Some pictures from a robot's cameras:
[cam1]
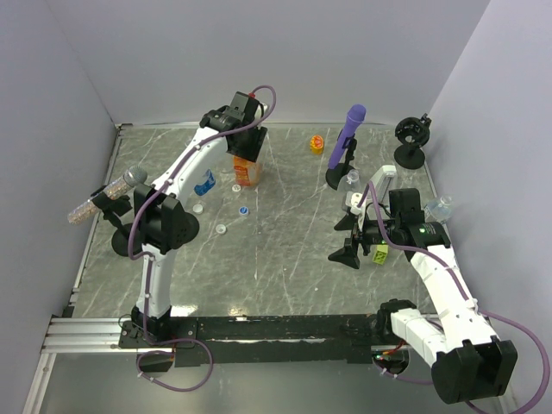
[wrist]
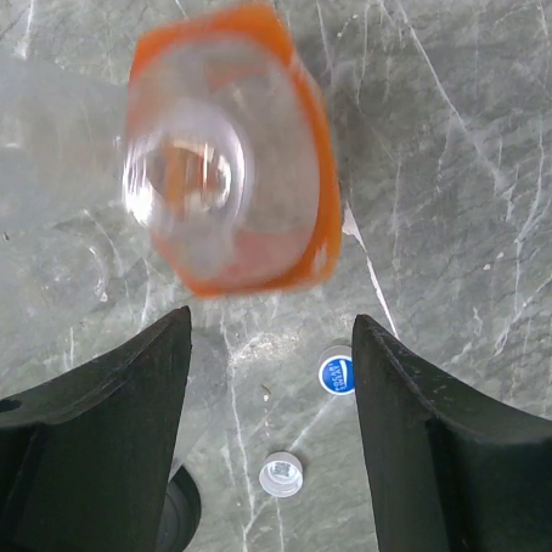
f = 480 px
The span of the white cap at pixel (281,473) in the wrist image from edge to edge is 32 mm.
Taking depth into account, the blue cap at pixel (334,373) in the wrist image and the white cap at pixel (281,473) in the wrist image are 99 mm apart.
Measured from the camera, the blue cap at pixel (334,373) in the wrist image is 312 mm away.
